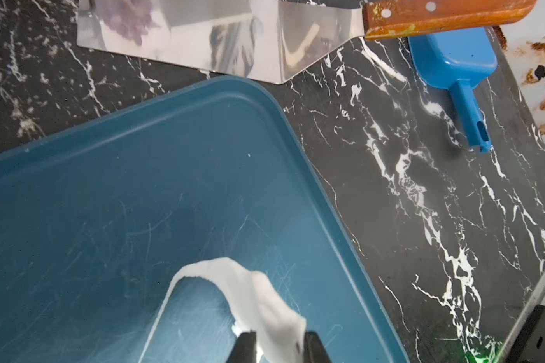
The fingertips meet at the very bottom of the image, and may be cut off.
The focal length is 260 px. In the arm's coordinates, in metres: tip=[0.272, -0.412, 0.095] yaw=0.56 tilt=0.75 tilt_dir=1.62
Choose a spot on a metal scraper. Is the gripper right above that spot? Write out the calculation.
Metal scraper: pixel (184, 18)
Going straight down, the gripper lands at: (281, 345)
Error right in the picture ≈ -0.037 m
Error up in the picture ≈ 0.178 m
Picture right, in the arm's axes = (cos(yaw), sin(yaw)) = (cos(0.56), sin(0.56)) = (0.847, 0.531)
Picture up, in the arm's axes = (-sin(yaw), cos(yaw)) = (-0.531, 0.847)
Move = error right × picture right + error up × picture up = -0.037 × (0.847, 0.531) + 0.178 × (-0.531, 0.847) = (-0.126, 0.131) m
New position = tip + move = (0.272, -0.412) + (-0.126, 0.131) = (0.146, -0.281) m
Distance to move = √((-0.126)² + 0.131²) = 0.182 m
Lined up (within 0.02 m)? 0.182 ≥ 0.02, so no
